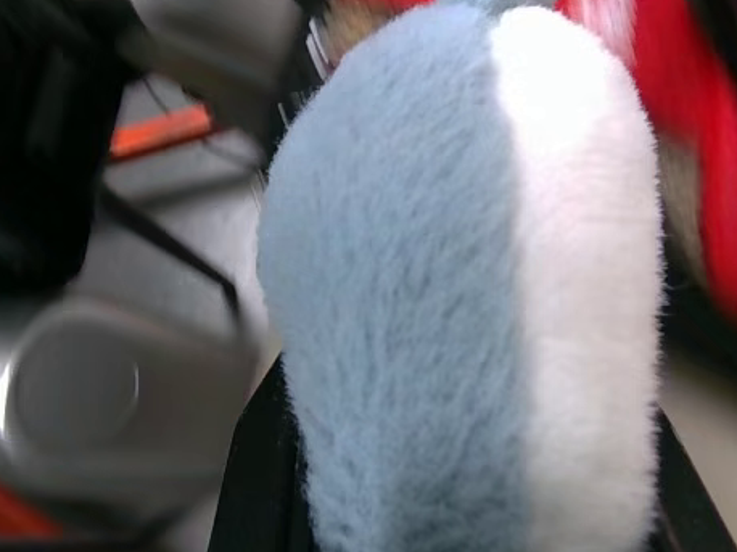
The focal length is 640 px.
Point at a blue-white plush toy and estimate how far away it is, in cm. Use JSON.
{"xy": [477, 313], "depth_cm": 5.5}
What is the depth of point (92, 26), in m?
0.29
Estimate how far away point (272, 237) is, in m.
0.06
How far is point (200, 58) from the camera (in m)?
0.32
